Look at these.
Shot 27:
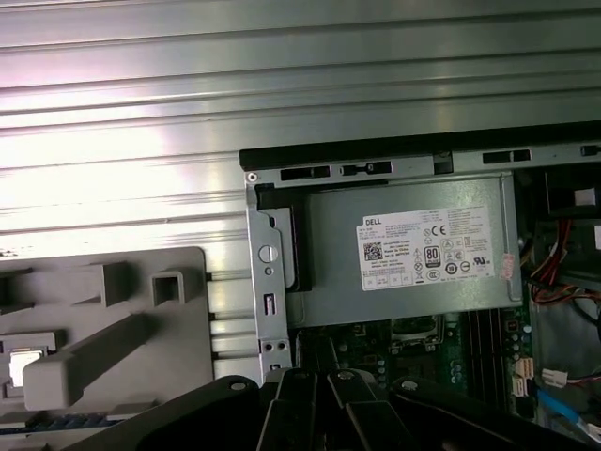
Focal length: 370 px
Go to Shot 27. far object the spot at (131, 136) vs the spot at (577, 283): the spot at (131, 136)
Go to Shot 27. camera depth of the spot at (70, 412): 0.36 m
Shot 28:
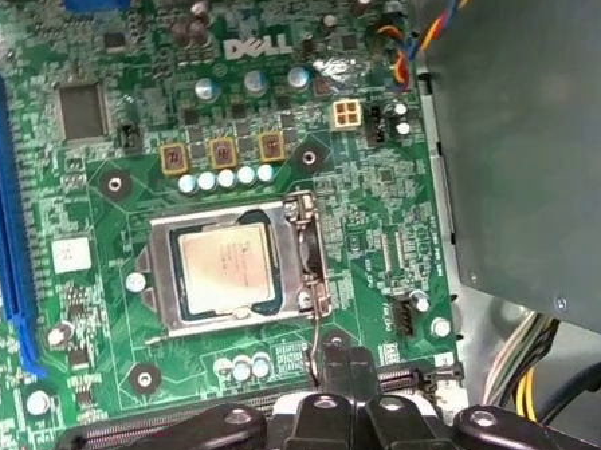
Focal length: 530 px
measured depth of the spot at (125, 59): 0.20 m
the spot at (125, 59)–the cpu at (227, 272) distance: 0.09 m
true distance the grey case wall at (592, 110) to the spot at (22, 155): 0.19 m
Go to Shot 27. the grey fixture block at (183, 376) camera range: 0.37 m
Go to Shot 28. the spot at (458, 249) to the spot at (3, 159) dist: 0.18 m
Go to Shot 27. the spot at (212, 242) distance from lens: 0.37 m
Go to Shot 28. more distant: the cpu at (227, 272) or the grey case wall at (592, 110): the cpu
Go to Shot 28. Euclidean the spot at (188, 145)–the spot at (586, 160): 0.14 m
